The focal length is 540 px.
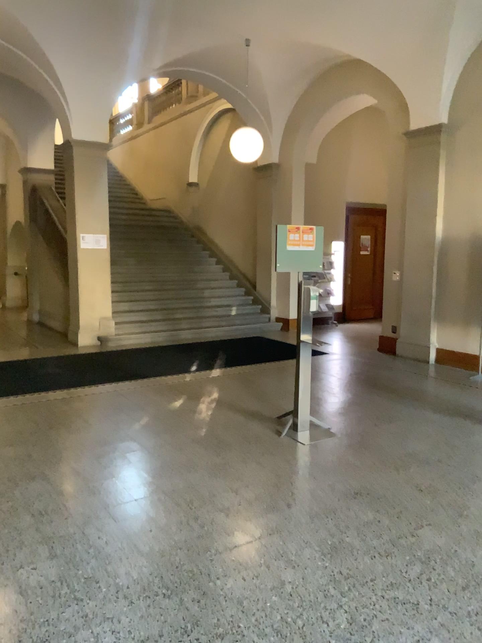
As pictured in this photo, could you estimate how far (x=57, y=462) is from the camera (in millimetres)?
3939

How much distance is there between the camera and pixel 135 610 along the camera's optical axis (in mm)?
2359

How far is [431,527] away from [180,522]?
1.45 meters

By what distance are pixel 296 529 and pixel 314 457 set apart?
1110 millimetres

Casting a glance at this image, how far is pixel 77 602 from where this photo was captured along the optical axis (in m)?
2.39

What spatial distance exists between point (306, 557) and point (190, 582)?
621mm

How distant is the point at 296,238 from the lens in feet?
15.0

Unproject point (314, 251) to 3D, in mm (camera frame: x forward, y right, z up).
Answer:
(4660, 641, 549)

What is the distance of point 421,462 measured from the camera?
13.3 ft

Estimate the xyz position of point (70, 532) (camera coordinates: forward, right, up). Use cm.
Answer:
(298, -94, -121)

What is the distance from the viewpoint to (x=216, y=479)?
3.70m

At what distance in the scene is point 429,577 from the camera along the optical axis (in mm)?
2629

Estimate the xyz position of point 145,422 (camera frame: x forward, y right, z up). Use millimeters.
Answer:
(4914, -865, -985)

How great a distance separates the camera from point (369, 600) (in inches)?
96.8

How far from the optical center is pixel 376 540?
2.96 meters
